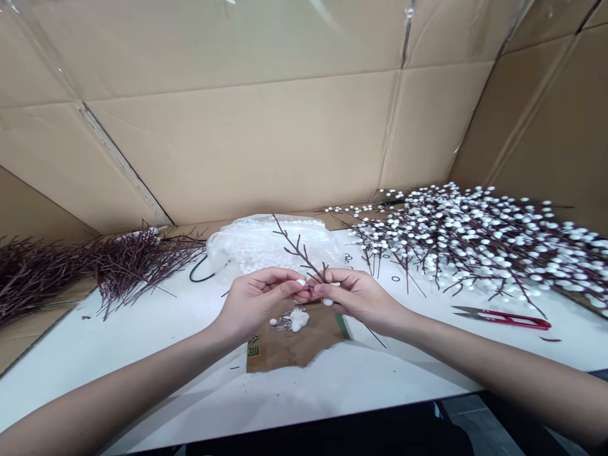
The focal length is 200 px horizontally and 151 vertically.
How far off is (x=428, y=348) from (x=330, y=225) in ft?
1.330

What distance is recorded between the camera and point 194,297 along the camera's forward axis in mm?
365

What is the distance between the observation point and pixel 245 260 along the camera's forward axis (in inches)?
17.31

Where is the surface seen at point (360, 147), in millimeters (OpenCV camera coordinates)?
(159, -306, 571)

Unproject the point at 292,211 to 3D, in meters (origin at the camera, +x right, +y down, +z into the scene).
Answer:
(-0.041, -0.078, 0.691)

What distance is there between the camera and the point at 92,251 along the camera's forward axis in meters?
0.430

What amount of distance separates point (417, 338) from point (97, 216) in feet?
2.689

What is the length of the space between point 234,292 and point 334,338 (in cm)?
17.0

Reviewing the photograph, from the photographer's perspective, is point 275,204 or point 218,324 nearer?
point 218,324

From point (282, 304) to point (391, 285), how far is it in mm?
200

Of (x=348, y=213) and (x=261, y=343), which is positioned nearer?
(x=261, y=343)

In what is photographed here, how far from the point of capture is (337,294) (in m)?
0.214

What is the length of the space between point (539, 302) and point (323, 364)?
0.352 metres

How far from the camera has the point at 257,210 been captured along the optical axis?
674 millimetres

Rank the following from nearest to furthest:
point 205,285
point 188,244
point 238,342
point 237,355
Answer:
point 238,342 < point 237,355 < point 205,285 < point 188,244

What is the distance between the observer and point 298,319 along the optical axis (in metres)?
0.302

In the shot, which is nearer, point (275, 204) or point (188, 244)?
point (188, 244)

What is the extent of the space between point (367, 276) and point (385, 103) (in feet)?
1.886

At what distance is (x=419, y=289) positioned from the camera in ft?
1.151

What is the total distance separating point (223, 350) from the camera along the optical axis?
0.202 meters

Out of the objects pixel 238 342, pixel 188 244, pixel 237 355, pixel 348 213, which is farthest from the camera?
pixel 348 213

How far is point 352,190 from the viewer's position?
2.158ft

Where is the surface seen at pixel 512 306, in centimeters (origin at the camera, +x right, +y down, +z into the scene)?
(31.3, 15.6, 31.4)
